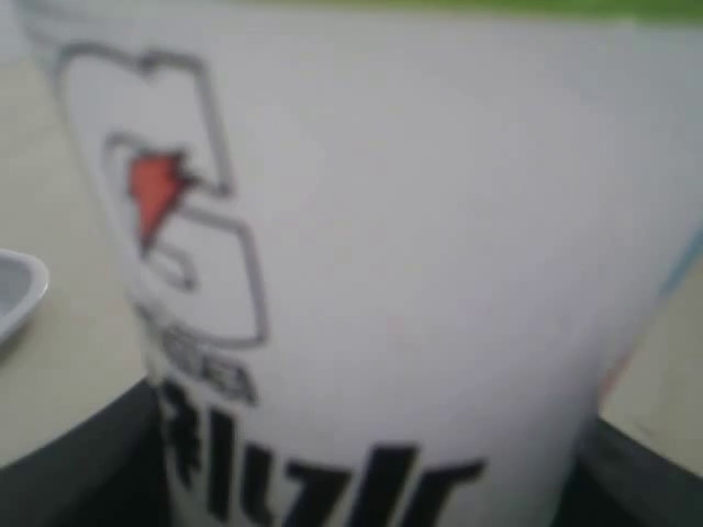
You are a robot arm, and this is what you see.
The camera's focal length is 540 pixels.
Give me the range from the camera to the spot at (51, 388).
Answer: Roughly 192 mm
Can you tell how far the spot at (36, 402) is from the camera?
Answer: Roughly 188 mm
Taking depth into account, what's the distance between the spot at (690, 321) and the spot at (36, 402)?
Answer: Roughly 238 mm
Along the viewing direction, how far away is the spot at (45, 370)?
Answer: Roughly 199 mm
